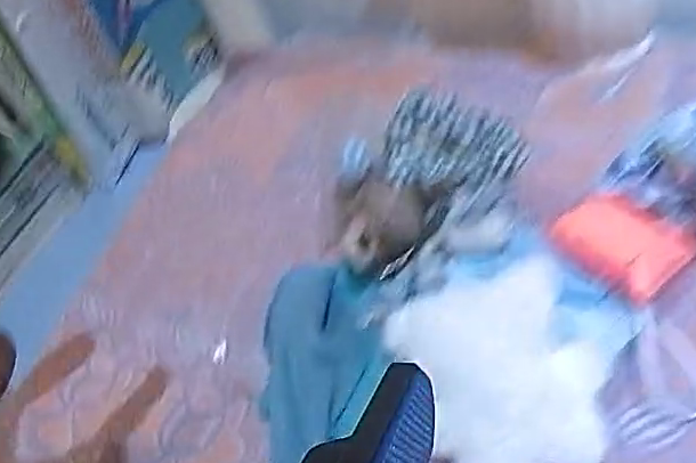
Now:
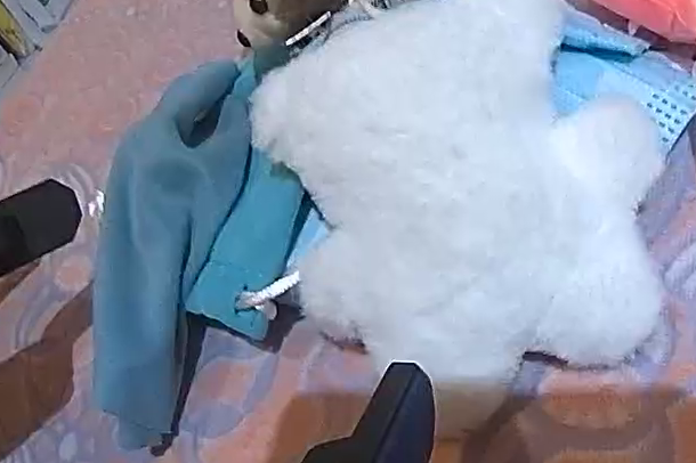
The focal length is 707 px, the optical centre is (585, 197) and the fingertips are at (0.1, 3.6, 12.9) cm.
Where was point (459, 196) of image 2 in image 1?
[511, 389]
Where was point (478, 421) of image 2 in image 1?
out of view
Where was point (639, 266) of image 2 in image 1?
[598, 423]
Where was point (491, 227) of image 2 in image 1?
[525, 404]
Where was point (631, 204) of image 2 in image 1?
[594, 391]
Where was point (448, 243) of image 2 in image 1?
[504, 412]
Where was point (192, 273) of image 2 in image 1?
[334, 419]
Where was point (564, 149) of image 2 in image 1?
[560, 364]
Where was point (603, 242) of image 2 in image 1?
[579, 411]
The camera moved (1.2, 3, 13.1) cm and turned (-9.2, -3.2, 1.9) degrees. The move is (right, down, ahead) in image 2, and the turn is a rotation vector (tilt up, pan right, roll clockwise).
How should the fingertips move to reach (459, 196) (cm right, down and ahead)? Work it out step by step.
Same point in image 1: (511, 389)
Lens distortion: small
Corrected for the turn = (511, 389) rotated by (9.2, 3.2, -1.9) degrees = (557, 272)
Shift in x = 557 - 459 = 98 px
Pixels from centre = 557 - 585 = -28 px
Depth = (focal length * move right - pixels from centre * move ahead) / shift = (707 * 1.2 - (-28) * 13.1) / 98 = (848.4 - (-366.8)) / 98 = 1215.2 / 98 = 12.4 cm
Right of the camera = (x - centre x) * depth / focal length = (459 - 585) * 12.4 / 707 = -2.2 cm
Down from the camera = (y - centre y) * depth / focal length = (196 - 197) * 12.4 / 707 = 0.0 cm
Offset = (right, down, depth) - fingertips = (-2.2, 0.0, 12.4) - (0.1, 3.6, 12.9) = (-2.3, -3.6, -0.5) cm
Is that point where the fingertips would close? no
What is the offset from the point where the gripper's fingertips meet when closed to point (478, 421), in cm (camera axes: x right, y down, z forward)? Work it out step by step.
Same point in image 1: out of view, so can't triangulate
Estimated depth ~ 13.5 cm
Right of the camera ~ -2.1 cm
Down from the camera ~ 4.5 cm
Offset = (right, down, depth) - fingertips = (-2.1, 4.5, 13.5) - (0.1, 3.6, 12.9) = (-2.2, 0.9, 0.6) cm
Is that point where the fingertips would close? maybe
